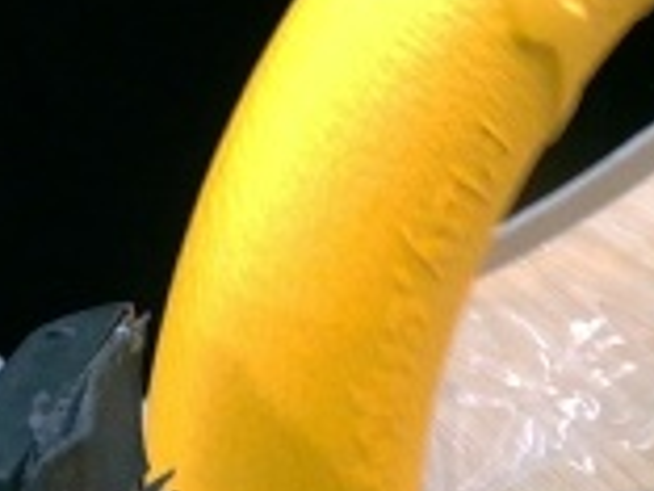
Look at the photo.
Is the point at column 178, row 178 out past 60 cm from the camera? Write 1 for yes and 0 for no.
1

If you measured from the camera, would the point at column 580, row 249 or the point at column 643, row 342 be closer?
the point at column 643, row 342

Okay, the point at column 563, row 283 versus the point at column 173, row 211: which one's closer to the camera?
the point at column 563, row 283

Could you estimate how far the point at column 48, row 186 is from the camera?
115.7 cm

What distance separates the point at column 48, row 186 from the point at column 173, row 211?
17.0 cm

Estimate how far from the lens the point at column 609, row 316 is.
47.2 cm

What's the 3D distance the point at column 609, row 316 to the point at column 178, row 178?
84.1 cm

